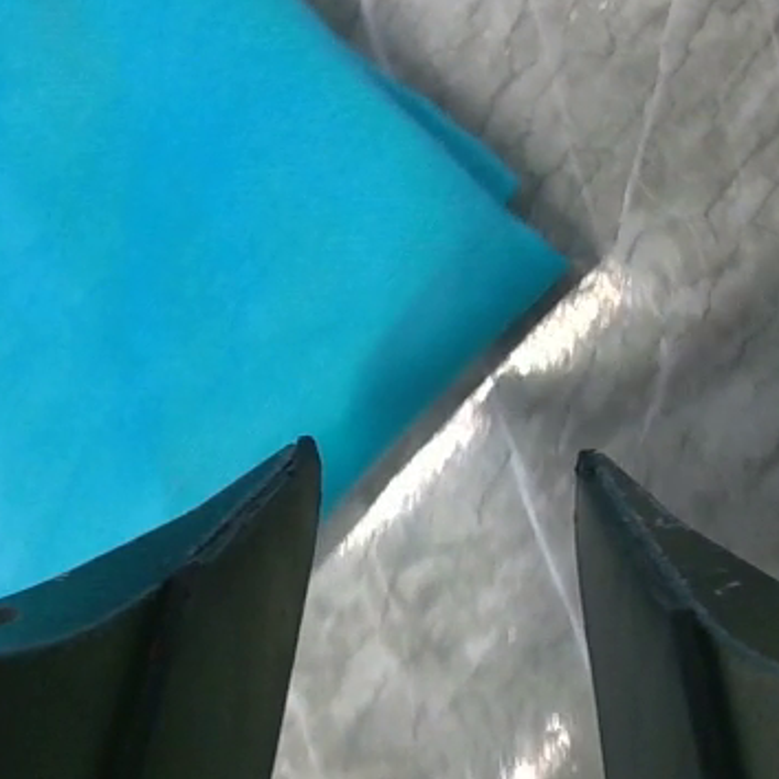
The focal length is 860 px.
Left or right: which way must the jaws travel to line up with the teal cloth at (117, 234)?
left
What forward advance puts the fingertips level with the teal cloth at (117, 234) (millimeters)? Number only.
59
